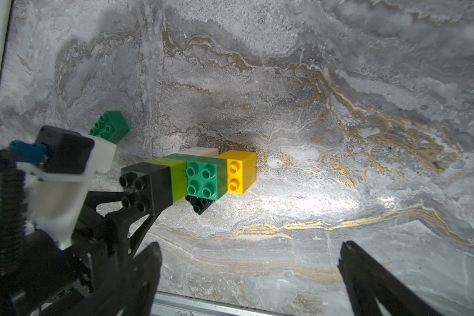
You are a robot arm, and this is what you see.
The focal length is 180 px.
Operator: Which way should I jog the tool to line it up with the loose dark-green brick near (108, 126), left or right?
Robot: left
Operator: How far do I need to slide sideways to line up with the part-built giraffe near (204, 174)? Give it in centimetres. A rough figure will do. Positive means right.
Robot: -5
Operator: How far does the hand have to reach forward to get level with the part-built giraffe near (204, 174)? Give it in centimetres. A rough figure will do.
Robot: 7
Operator: Along the gripper's pointing direction, would the loose dark-green brick near (108, 126) lie beyond a 14 cm advance?
Robot: yes
